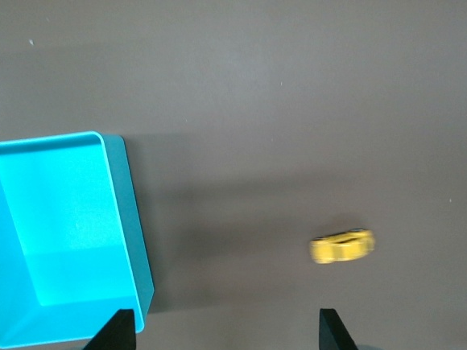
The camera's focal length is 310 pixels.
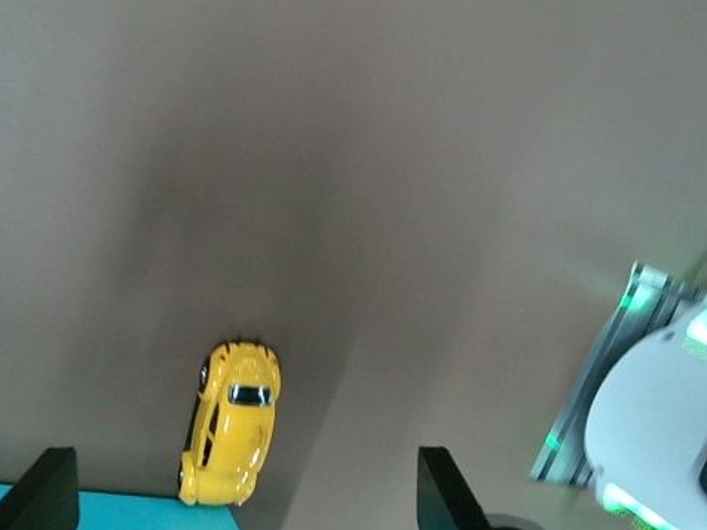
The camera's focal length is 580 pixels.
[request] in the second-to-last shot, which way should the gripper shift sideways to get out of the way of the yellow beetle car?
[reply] Left.
